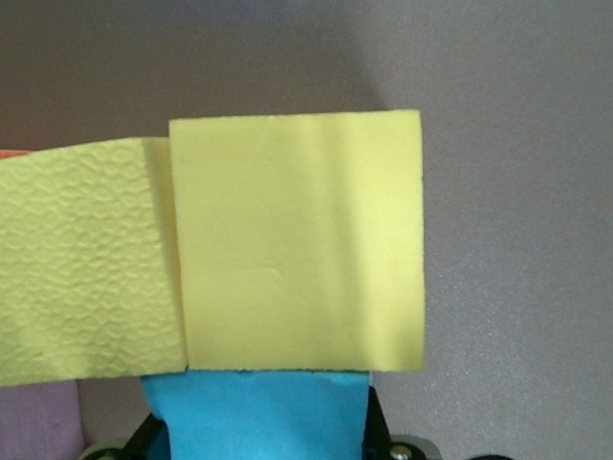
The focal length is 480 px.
The breadth of the yellow block at pixel column 301, row 235 is about 5.7 cm.
In this image, the depth of the light blue block at pixel column 265, row 441 is roughly 12.0 cm.
In camera coordinates, the yellow block at pixel column 301, row 235 has a depth of 11.3 cm.
